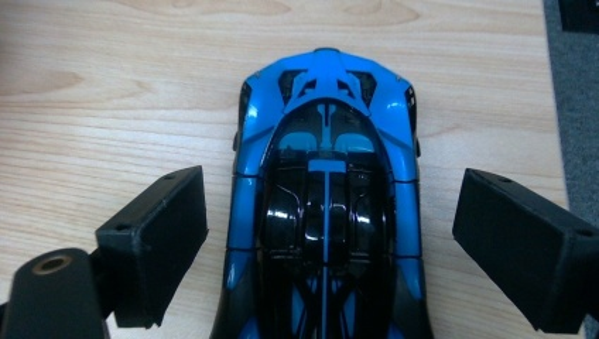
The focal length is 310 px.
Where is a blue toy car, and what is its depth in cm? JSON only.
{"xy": [322, 278], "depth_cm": 7.9}
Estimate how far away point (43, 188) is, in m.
0.132
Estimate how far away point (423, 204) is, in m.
0.123
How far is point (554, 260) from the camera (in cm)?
6.1
